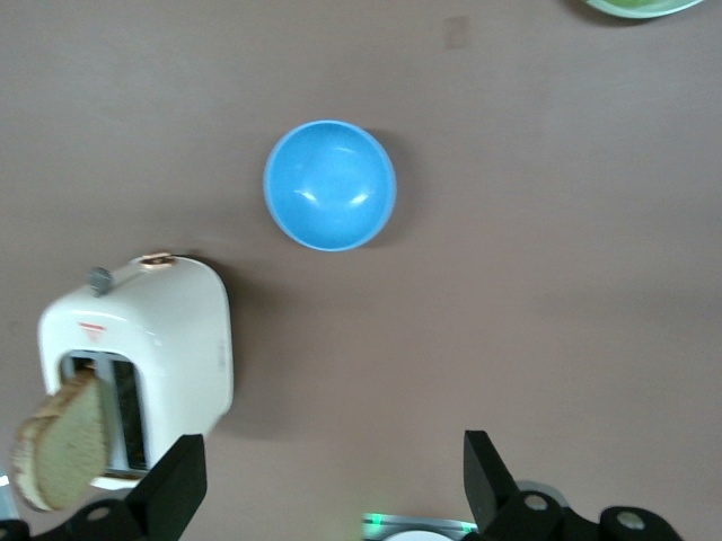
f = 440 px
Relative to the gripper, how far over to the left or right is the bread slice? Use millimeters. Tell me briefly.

Approximately 269 millimeters left.

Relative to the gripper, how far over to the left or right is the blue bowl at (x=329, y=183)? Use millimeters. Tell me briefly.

Approximately 30 millimeters left.

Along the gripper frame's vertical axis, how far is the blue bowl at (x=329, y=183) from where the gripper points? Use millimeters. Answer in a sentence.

Go 138 millimeters up.

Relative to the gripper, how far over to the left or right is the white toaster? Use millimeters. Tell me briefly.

Approximately 196 millimeters left.

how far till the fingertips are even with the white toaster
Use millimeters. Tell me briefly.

Around 252 millimeters forward.

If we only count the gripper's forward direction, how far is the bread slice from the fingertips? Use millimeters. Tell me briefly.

Looks like 225 millimeters.

